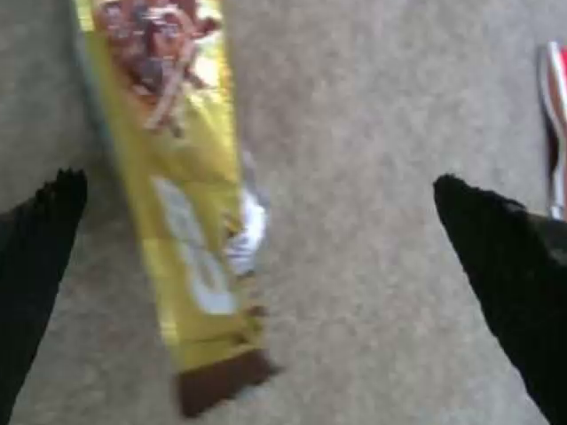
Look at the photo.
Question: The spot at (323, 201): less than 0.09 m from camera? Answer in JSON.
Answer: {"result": false}

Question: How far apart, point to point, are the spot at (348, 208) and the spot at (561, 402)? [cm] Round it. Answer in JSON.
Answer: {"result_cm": 12}

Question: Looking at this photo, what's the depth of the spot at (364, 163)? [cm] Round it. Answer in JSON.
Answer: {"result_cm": 21}

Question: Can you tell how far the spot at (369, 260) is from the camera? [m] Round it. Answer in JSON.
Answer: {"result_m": 0.22}

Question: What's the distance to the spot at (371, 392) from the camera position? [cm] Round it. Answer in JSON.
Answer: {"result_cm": 22}

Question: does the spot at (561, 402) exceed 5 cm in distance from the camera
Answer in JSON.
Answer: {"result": true}

